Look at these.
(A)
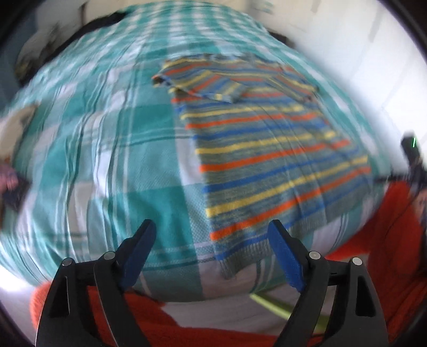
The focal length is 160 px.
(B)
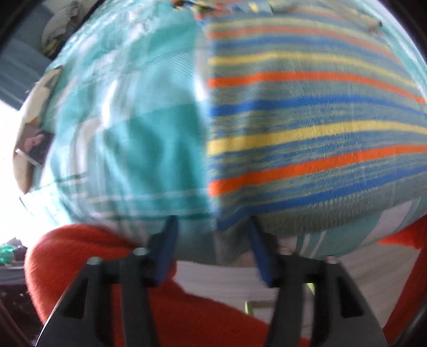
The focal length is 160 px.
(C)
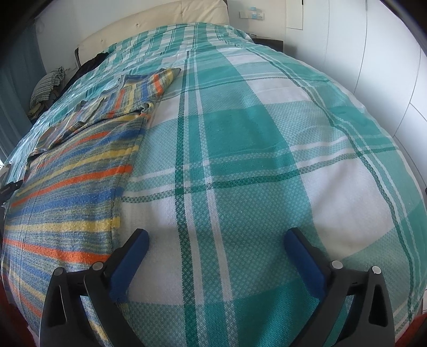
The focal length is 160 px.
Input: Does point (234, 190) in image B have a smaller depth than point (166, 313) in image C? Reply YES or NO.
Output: NO.
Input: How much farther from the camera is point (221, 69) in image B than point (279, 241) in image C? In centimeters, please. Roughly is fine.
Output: 2
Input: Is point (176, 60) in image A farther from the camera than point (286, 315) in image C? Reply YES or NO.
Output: YES.
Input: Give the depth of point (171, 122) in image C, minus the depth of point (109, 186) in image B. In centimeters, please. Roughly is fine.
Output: 4
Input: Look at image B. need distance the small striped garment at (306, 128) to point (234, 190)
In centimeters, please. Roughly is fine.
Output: 6
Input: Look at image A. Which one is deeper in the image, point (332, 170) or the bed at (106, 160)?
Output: point (332, 170)
